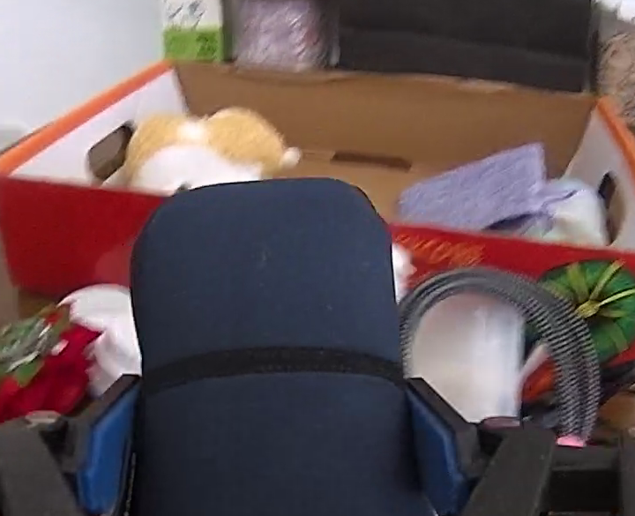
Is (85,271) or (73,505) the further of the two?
(85,271)

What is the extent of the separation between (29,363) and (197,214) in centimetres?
13.8

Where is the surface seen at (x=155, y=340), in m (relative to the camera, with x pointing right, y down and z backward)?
(-0.033, 0.017, -0.131)

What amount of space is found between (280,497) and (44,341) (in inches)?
6.65

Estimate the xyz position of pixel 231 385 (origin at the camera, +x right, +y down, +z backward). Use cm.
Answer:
(-1.6, 2.4, -11.8)

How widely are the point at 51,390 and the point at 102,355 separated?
0.084 feet

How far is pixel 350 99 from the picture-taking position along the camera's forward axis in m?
0.47

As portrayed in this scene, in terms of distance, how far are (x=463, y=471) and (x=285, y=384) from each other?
0.04 m

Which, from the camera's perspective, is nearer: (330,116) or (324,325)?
(324,325)

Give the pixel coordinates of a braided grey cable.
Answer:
(554, 338)

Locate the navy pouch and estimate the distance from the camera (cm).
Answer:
[265, 357], 12.2 cm

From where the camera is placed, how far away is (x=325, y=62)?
0.73m

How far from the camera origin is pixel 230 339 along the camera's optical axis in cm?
12.5

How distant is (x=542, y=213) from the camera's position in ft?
0.98

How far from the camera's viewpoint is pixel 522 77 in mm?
608

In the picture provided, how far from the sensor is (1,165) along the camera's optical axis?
1.006 ft

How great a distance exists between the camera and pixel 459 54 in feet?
2.04

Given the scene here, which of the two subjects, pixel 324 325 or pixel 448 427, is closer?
pixel 448 427

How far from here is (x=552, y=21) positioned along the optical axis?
22.50 inches
